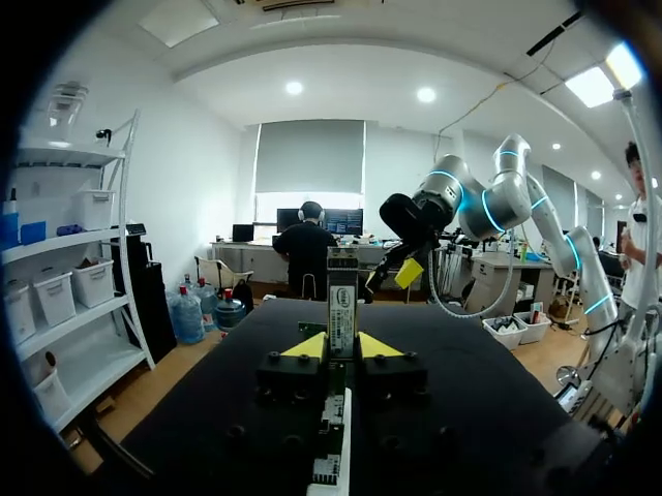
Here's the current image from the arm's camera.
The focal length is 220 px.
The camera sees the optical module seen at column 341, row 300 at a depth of 0.11 m.
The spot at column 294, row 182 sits 3.00 m from the camera.
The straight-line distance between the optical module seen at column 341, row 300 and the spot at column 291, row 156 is 3.26 m.
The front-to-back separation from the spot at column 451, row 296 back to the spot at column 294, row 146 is 0.66 m.
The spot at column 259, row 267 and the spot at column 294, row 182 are 1.41 m apart.
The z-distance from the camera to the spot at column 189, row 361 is 1.18 m.
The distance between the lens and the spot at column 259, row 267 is 3.23 m.
